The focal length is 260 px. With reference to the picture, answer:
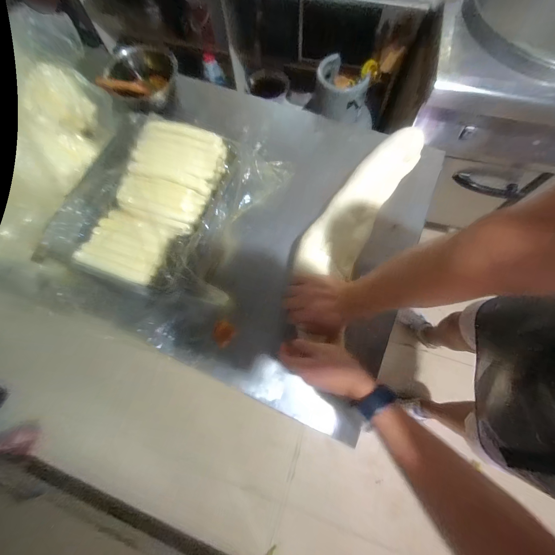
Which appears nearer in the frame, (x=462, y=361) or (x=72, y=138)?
(x=72, y=138)

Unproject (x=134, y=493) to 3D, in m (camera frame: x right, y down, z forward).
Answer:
(-0.586, 0.883, 1.067)

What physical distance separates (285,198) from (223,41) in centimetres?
120.3

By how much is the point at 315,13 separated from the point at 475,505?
57.14 inches

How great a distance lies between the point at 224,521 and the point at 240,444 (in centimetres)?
26.6

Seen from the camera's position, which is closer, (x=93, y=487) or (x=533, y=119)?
(x=533, y=119)

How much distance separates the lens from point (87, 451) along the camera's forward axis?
1.076m

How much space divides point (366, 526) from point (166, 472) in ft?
2.740

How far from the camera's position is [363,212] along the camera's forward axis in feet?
1.823

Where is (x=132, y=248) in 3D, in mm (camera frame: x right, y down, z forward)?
(-293, -58, 528)

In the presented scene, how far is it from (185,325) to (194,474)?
3.079ft

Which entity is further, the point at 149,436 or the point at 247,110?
the point at 149,436

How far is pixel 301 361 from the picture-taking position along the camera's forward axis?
42.5 centimetres

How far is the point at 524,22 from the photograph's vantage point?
938 mm

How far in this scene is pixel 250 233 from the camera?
617 mm

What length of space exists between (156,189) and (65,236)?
195 mm

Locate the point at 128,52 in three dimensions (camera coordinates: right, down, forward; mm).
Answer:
(-369, -558, 647)

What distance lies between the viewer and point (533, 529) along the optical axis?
257 mm

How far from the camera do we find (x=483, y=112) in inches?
29.48

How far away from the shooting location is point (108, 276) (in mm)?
498

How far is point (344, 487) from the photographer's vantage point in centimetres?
111.8

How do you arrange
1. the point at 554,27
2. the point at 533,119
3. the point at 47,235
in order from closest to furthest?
the point at 47,235
the point at 533,119
the point at 554,27

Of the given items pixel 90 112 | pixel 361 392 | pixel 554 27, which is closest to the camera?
pixel 361 392
